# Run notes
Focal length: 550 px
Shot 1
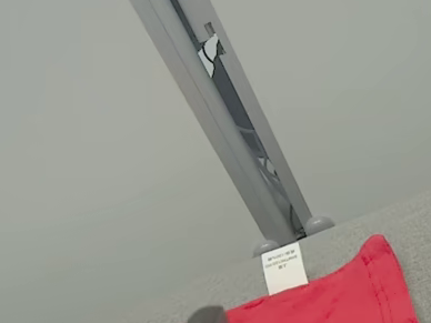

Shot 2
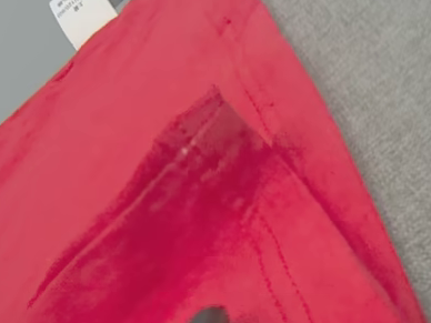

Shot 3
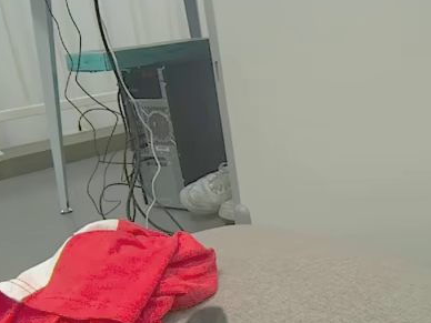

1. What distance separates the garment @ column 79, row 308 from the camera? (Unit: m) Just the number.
0.379
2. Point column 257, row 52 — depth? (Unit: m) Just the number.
0.953
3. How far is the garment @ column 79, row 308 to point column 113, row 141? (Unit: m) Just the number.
2.445
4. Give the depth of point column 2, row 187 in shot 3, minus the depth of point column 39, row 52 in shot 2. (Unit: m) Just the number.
1.835
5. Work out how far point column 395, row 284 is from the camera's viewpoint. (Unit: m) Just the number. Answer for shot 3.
0.421
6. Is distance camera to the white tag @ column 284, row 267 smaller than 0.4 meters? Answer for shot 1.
Yes.
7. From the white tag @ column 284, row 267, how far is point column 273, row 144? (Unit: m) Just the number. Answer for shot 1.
0.359
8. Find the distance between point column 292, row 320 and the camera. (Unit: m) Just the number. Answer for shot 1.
0.290
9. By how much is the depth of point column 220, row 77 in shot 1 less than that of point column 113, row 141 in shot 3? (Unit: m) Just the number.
2.129
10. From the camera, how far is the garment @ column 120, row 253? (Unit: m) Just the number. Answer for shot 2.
0.126
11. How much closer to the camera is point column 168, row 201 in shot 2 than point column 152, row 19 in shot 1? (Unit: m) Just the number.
0.516
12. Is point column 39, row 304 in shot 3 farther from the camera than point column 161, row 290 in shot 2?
Yes.
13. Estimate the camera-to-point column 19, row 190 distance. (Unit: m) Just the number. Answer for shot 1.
0.726
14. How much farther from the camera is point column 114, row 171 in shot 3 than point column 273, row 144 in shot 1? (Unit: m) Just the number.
1.895
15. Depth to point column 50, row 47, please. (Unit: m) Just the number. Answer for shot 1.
0.662
